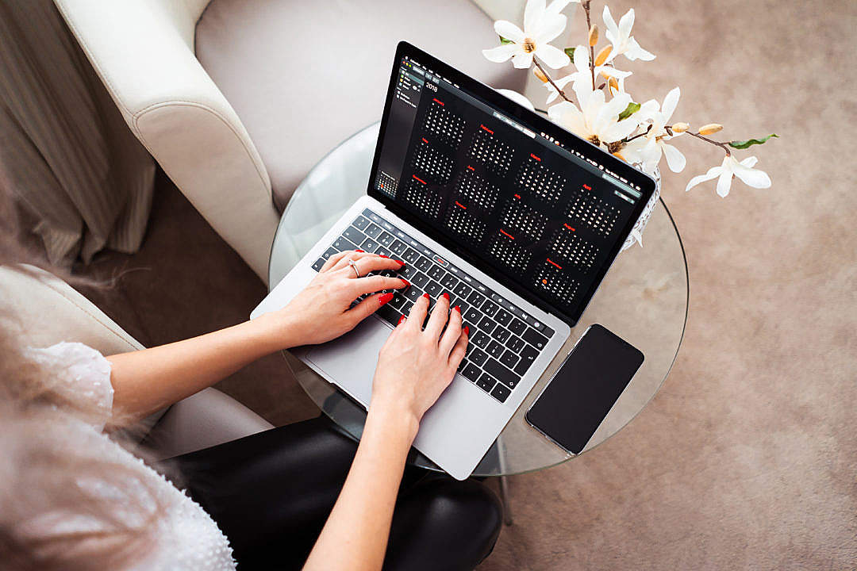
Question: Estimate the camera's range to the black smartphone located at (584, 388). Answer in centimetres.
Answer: 97.3

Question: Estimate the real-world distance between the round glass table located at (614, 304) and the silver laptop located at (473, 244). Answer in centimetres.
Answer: 21.1

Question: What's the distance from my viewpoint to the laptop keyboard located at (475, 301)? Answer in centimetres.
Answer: 98.3

